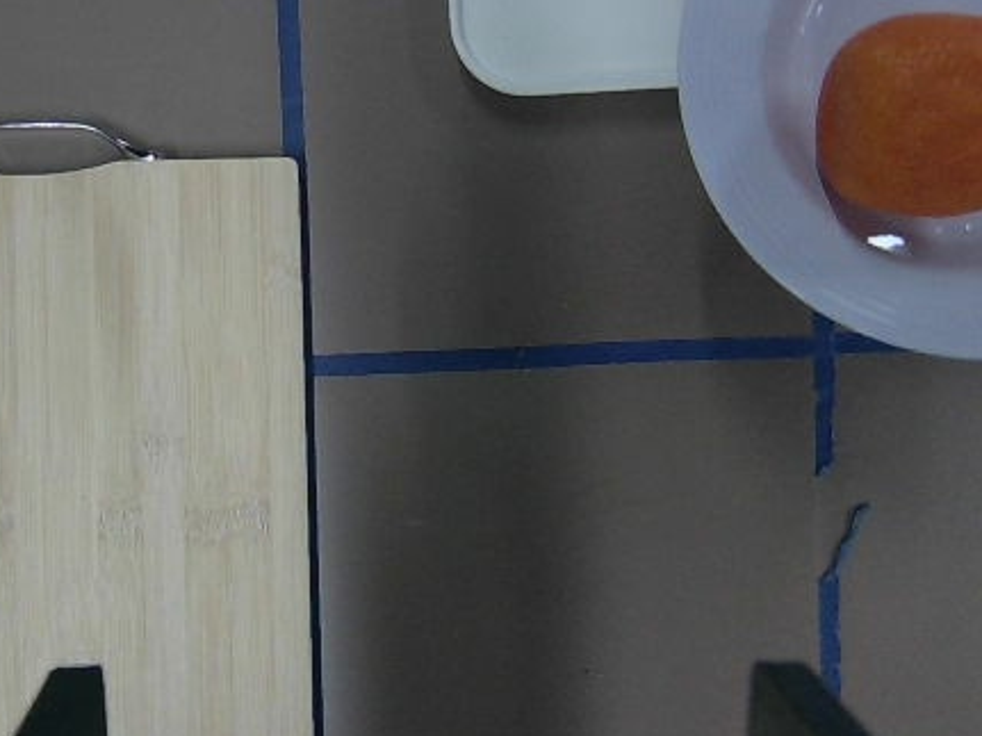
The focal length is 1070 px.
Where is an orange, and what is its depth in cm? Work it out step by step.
Position in the image: (935, 110)
Endpoints: (937, 14), (937, 215)
Size in the image = 215 - 14 = 201 px
Actual size ≈ 7.5 cm
Distance from the camera = focal length × actual size / size in the image = 1070 × 7.5 / 201 = 39.9 cm
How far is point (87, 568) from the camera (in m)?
0.471
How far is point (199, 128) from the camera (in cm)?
47.8
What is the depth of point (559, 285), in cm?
48.2
